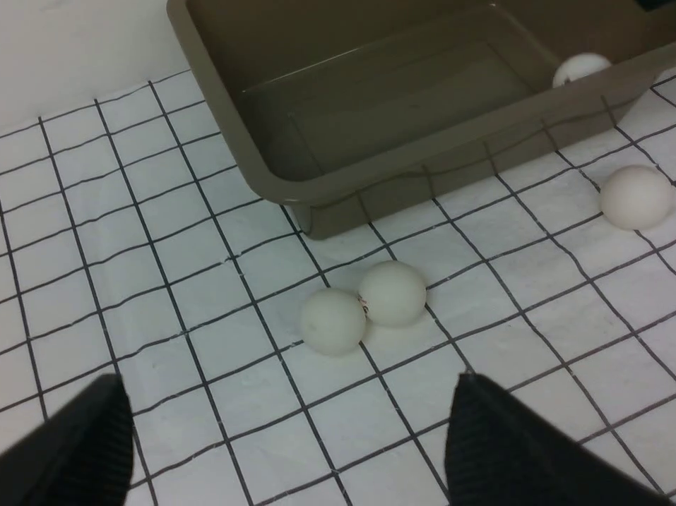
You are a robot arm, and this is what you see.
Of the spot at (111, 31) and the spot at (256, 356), the spot at (256, 356) is lower.
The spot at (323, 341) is 0.8 inches above the table.
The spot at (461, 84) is 0.0 inches above the table.
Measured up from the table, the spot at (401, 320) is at 0.6 inches.
